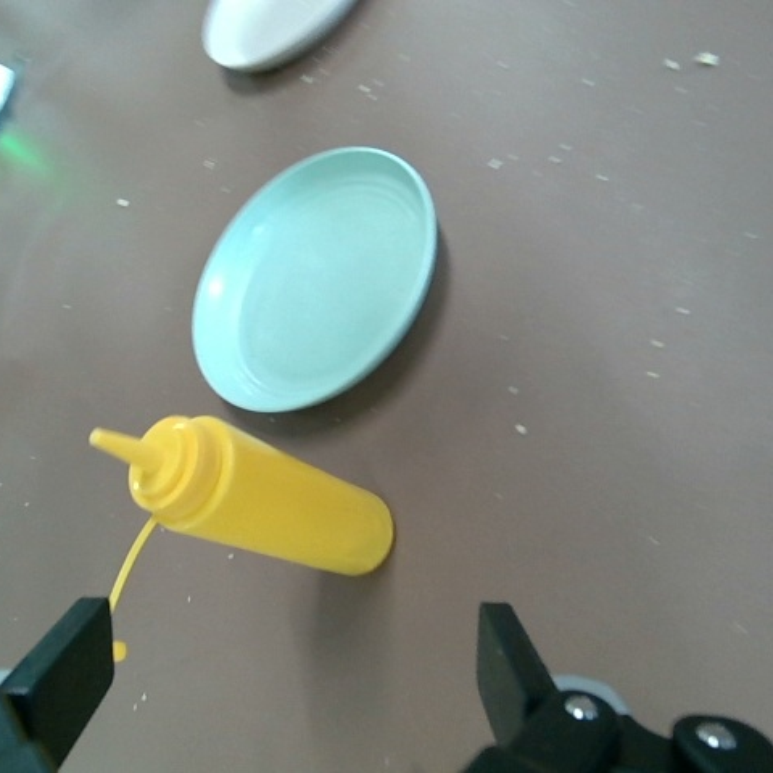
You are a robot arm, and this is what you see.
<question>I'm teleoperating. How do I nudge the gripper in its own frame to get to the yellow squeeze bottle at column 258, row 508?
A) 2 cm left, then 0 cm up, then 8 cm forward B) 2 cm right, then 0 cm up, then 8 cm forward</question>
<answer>A)</answer>
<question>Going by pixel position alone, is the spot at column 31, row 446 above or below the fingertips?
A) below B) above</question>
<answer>B)</answer>
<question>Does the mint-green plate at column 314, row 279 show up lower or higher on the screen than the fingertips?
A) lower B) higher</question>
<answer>B)</answer>
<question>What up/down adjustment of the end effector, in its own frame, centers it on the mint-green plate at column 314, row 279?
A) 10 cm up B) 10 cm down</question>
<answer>A)</answer>
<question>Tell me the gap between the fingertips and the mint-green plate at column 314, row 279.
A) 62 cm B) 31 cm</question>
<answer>B)</answer>
